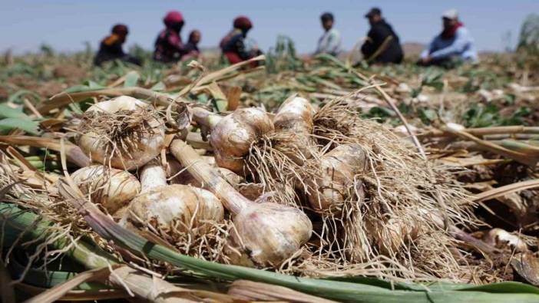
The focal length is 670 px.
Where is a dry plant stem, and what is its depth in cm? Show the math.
Pixel: (104, 92)
Endpoints: (37, 106), (169, 95)
Size in the image = √((169 - 37)² + (106 - 95)²) = 132 px
Real size ≈ 11.2 cm
Distance = focal length · real size / size in the image = 670 · 11.2 / 132 = 56.8 cm
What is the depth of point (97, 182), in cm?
44.2
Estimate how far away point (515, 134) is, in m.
0.641
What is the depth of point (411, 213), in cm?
45.5
